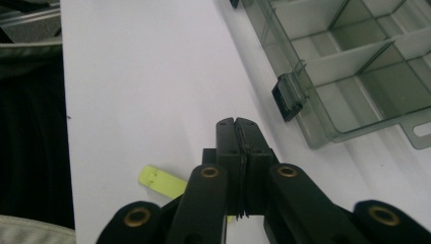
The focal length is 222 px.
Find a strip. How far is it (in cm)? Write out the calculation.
Position in the image: (160, 181)
Endpoints: (157, 191), (166, 172)
Apparent span = sqrt((166 - 157)^2 + (191 - 172)^2) = 21 px
Physical span ≈ 1.3 cm
Depth = focal length * physical span / apparent span = 222 * 1.3 / 21 = 13.7 cm
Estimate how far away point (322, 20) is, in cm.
18.0
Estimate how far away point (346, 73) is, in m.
0.17
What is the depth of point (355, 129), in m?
0.12
